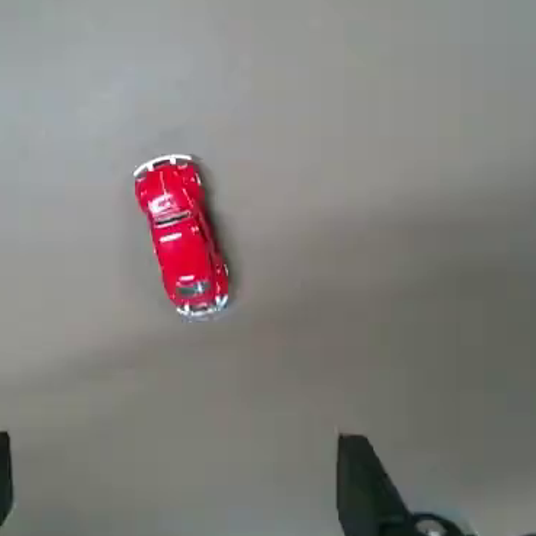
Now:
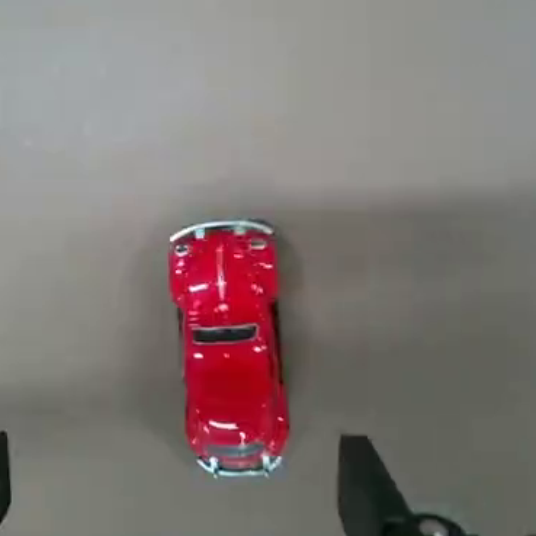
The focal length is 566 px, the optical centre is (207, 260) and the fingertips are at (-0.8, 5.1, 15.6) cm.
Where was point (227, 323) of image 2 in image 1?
[173, 213]
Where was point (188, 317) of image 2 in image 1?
[152, 219]
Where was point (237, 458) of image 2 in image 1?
[198, 296]
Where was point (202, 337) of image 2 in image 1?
[161, 226]
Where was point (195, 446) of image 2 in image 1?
[173, 299]
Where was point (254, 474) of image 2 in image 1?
[212, 311]
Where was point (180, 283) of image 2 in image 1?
[143, 198]
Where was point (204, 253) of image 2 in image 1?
[153, 176]
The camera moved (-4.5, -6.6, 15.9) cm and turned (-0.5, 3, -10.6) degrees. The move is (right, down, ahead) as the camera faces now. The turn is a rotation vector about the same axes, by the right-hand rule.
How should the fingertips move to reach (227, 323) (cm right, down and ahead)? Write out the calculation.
In image 1: (173, 213)
Lens distortion: small
Without the rotation = (173, 213) rotated by (0.5, -3, 10.6) degrees = (153, 200)
Disparity in y = 200 − 323 = -123 px
Pixels from centre = 200 − 260 = -60 px
Depth = (focal length × move down − pixels from centre × move ahead) / disparity = (566 × (-6.6) − (-60) × 15.9) / (-123) = (-3735.6 − (-954)) / (-123) = -2781.6 / (-123) = 22.6 cm
Right of the camera = (x − centre x) × depth / focal length = (227 − 207) × 22.6 / 566 = 0.8 cm
Down from the camera = (y − centre y) × depth / focal length = (323 − 260) × 22.6 / 566 = 2.5 cm
From the fingertips = (right, down, depth) − fingertips = (0.8, 2.5, 22.6) − (-0.8, 5.1, 15.6) = (1.6, -2.6, 7.0) cm
Between the fingers? no
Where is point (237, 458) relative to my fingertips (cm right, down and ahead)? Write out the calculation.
In image 1: (198, 296)
Lens distortion: small
Without the rotation = (198, 296) rotated by (0.5, -3, 10.6) degrees = (162, 286)
Disparity in y = 286 − 458 = -172 px
Pixels from centre = 286 − 260 = 26 px
Depth = (focal length × move down − pixels from centre × move ahead) / disparity = (566 × (-6.6) − 26 × 15.9) / (-172) = (-3735.6 − 413.4) / (-172) = -4149 / (-172) = 24.1 cm
Right of the camera = (x − centre x) × depth / focal length = (237 − 207) × 24.1 / 566 = 1.3 cm
Down from the camera = (y − centre y) × depth / focal length = (458 − 260) × 24.1 / 566 = 8.4 cm
From the fingertips = (right, down, depth) − fingertips = (1.3, 8.4, 24.1) − (-0.8, 5.1, 15.6) = (2.1, 3.3, 8.5) cm
Between the fingers? no
